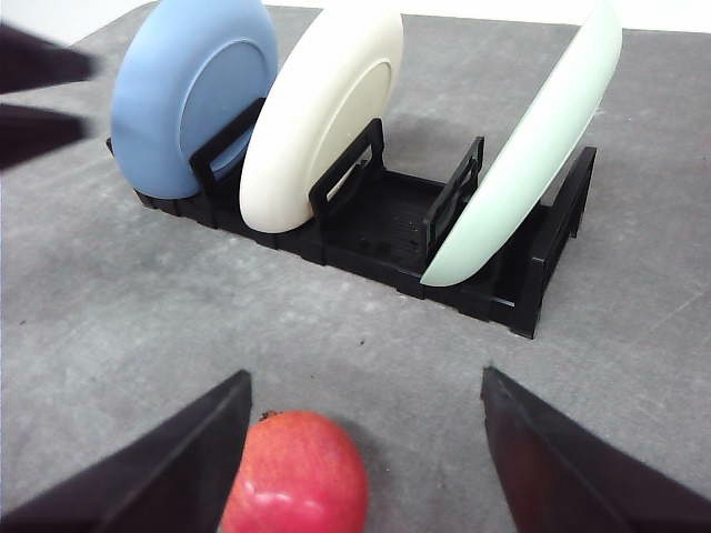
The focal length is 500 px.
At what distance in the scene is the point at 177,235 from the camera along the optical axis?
0.479 metres

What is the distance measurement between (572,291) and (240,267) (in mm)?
270

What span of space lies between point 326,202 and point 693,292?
0.270 meters

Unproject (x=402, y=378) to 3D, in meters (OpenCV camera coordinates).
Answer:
(0.025, 0.077, 0.341)

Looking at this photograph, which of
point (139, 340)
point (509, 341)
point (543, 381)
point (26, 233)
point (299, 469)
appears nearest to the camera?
point (299, 469)

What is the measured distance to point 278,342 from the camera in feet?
1.235

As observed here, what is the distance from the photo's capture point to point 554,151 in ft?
0.792

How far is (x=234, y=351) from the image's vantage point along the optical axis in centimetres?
37.6

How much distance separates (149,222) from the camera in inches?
19.63

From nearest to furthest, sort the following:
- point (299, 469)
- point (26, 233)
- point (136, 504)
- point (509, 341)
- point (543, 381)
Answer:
point (136, 504) → point (299, 469) → point (543, 381) → point (509, 341) → point (26, 233)

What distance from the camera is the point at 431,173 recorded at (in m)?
0.485

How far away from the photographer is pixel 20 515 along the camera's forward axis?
6.8 centimetres

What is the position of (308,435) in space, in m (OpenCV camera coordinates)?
(-0.028, 0.085, 0.250)

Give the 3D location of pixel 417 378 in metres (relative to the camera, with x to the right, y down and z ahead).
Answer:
(0.035, 0.076, 0.339)

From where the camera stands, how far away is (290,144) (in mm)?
315

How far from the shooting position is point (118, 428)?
34.8 centimetres

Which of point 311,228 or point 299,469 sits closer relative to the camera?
point 299,469

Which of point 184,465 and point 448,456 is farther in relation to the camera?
point 448,456

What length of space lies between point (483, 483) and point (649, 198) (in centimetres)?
27.9

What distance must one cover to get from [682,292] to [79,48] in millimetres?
937

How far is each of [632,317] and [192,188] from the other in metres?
0.370

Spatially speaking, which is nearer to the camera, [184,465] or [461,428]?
[184,465]

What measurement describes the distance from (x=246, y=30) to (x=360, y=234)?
0.190 m
